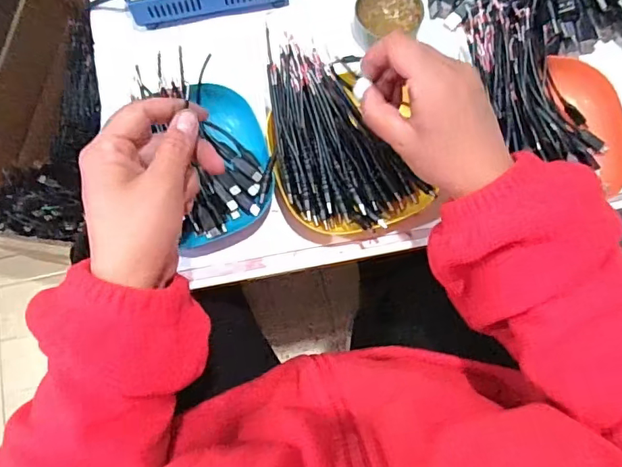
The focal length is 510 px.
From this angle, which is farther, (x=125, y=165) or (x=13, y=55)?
(x=13, y=55)

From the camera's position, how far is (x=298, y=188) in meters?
0.414

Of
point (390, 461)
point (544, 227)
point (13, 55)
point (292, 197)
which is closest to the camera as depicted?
point (390, 461)

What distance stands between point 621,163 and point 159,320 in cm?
39.7

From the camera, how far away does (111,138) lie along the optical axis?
0.299m

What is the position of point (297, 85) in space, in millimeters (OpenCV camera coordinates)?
(-12, -126, 424)

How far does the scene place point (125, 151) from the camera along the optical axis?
30.2 cm

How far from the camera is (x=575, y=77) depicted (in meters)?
0.451

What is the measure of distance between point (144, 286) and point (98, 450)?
0.097 metres

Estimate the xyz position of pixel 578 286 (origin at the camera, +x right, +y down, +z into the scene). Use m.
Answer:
(0.172, 0.034, 0.329)

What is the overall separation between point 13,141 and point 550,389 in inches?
32.63

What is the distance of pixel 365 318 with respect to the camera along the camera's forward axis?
1.958 ft

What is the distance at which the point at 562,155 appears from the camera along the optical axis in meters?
0.433

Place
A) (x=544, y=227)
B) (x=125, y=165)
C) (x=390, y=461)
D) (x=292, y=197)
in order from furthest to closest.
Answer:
1. (x=292, y=197)
2. (x=544, y=227)
3. (x=125, y=165)
4. (x=390, y=461)

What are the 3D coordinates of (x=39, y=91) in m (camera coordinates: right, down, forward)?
(-0.462, -0.242, 0.842)

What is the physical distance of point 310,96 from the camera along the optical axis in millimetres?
422

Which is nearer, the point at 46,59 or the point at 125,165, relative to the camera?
the point at 125,165

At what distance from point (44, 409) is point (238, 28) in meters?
0.319

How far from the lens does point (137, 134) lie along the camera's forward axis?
1.037ft

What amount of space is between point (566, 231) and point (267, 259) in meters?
0.229

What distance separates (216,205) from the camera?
16.95 inches

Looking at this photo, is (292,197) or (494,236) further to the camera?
(292,197)
